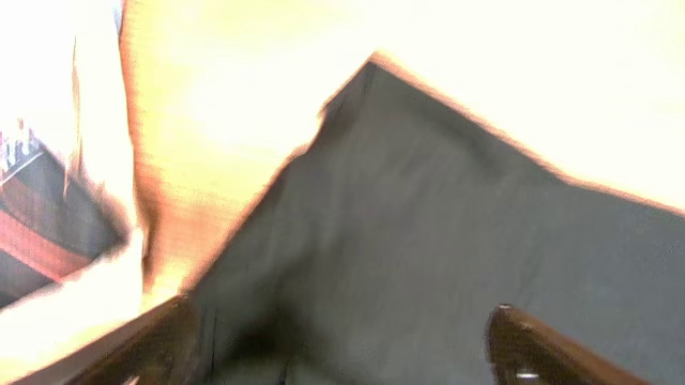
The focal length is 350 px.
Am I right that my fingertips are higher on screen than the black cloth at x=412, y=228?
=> no
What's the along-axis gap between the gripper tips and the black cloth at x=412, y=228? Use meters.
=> 0.139 metres
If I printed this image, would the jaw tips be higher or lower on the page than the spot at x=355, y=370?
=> higher
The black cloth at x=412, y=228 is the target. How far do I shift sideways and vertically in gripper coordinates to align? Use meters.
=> 0.049 metres to the right, 0.058 metres down
